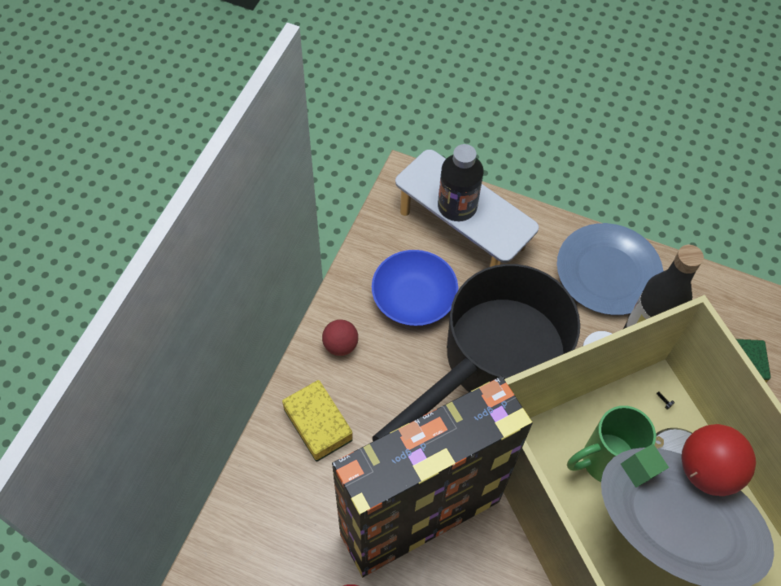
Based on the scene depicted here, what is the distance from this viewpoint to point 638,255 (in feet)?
4.461

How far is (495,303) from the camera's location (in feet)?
4.338

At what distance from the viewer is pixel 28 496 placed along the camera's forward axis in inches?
41.51

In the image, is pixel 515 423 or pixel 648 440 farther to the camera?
pixel 648 440

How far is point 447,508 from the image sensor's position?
1.060 meters

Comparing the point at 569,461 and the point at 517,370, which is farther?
the point at 517,370

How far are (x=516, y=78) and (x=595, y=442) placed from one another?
1.428 m

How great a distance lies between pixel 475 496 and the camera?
108.4cm

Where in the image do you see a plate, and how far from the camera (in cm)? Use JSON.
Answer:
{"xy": [688, 525], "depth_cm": 104.4}

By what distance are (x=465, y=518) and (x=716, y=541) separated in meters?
0.297

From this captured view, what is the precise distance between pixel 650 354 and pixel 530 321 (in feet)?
0.560

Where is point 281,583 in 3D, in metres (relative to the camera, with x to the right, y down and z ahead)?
(-0.134, 0.354, 1.133)

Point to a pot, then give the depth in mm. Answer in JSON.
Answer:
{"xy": [499, 332], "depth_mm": 1300}

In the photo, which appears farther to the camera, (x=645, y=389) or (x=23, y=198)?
(x=23, y=198)

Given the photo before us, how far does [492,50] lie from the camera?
241.4 cm

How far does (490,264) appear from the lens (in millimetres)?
1318

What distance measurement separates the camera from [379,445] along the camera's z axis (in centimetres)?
92.5

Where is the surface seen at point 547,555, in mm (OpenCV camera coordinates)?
(187, 314, 1109)

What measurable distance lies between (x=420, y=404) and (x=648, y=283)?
33.2cm
